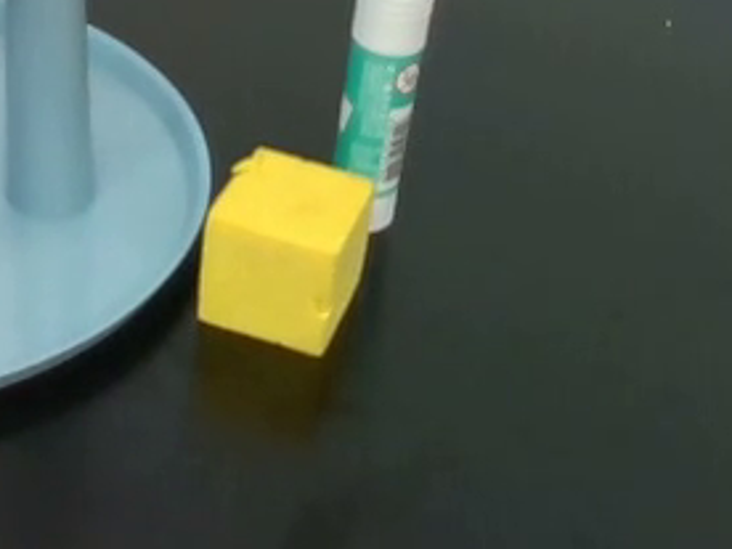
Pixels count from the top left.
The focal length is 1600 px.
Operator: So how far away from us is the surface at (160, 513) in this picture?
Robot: 14.8 inches
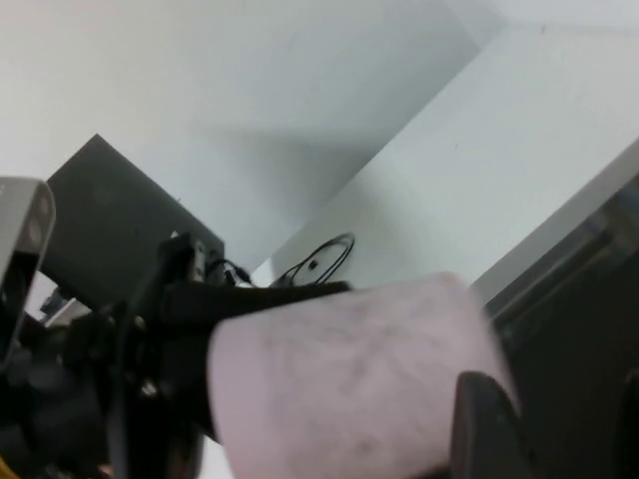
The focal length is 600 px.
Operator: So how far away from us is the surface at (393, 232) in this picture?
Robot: 38.0 inches
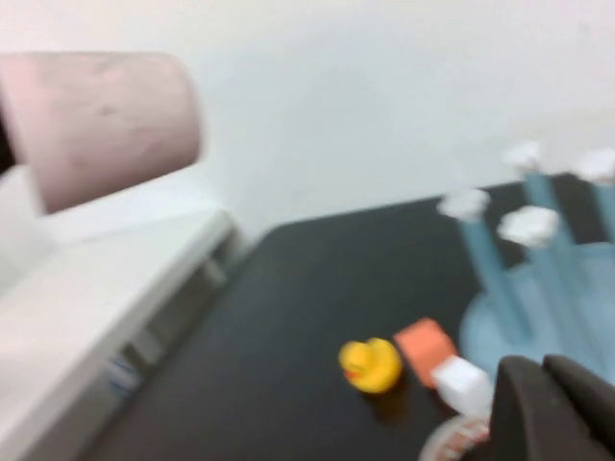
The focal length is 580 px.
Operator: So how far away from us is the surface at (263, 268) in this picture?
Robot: 32.7 inches
